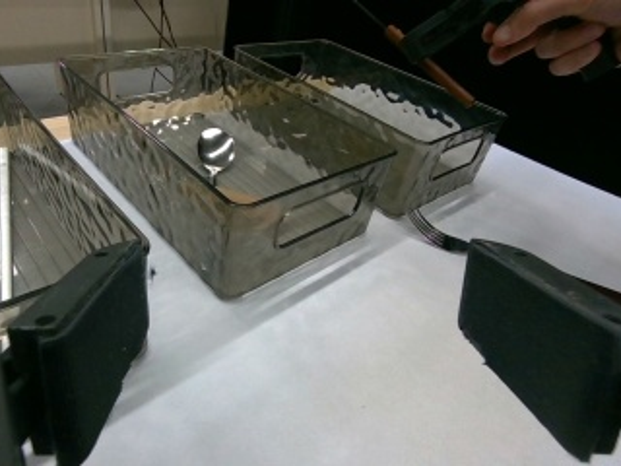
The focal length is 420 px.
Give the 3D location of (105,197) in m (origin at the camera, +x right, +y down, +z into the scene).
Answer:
(-0.104, -0.018, 0.205)

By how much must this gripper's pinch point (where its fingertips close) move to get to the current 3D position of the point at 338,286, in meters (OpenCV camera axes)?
(0.020, 0.030, 0.189)

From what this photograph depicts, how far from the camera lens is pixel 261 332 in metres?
0.255

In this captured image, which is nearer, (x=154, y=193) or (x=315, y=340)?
(x=315, y=340)

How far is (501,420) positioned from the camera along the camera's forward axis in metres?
0.243

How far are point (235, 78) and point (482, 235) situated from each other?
28.0 centimetres

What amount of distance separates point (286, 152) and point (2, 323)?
0.967 feet

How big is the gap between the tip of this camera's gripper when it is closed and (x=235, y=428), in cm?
13.2

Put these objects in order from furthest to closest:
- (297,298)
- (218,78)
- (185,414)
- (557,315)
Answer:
(218,78)
(297,298)
(185,414)
(557,315)

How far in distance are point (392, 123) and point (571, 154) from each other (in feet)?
1.728

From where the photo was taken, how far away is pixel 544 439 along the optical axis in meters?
0.240

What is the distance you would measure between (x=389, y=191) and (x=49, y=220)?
0.274m

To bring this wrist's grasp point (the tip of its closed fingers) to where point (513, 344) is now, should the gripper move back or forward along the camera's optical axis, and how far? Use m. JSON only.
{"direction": "back", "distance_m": 0.032}

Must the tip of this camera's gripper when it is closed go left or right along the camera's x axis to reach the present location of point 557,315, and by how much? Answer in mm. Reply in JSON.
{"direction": "right", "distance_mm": 41}

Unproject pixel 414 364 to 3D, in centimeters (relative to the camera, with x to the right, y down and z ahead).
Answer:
(6.2, 8.0, 26.2)

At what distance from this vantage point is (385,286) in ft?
1.027

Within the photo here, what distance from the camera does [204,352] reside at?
0.772ft

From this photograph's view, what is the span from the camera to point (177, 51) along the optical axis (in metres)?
0.422

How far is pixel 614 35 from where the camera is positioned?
32.6 cm

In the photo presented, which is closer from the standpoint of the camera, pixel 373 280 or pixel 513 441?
pixel 513 441

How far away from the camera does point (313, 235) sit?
0.969 ft

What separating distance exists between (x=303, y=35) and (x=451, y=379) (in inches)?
52.11

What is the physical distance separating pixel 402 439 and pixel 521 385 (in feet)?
0.528

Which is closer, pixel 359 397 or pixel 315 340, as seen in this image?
pixel 359 397

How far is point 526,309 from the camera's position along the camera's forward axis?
7.8 centimetres

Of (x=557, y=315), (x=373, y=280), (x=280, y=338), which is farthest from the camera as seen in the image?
(x=373, y=280)

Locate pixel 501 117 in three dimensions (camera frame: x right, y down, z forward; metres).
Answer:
(0.186, -0.113, 0.430)
